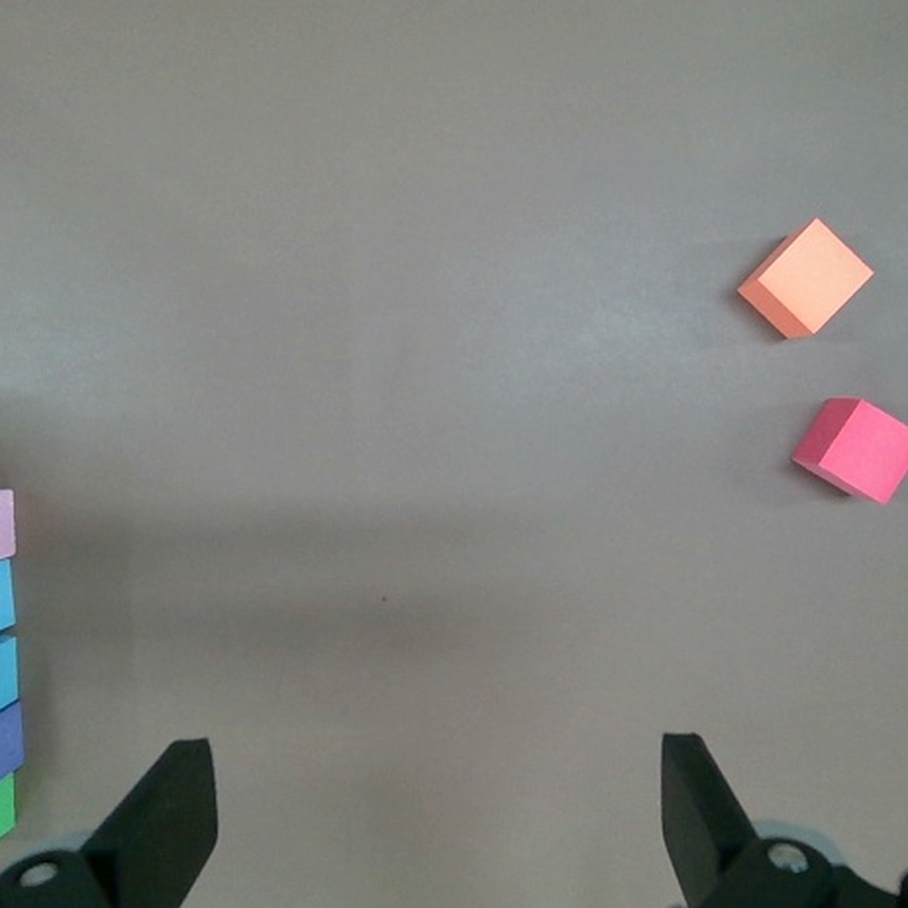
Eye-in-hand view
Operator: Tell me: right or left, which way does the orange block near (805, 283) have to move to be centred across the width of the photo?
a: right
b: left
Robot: b
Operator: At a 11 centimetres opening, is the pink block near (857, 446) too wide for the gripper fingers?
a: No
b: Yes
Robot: a
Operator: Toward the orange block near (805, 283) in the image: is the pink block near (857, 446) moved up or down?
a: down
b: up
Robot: b
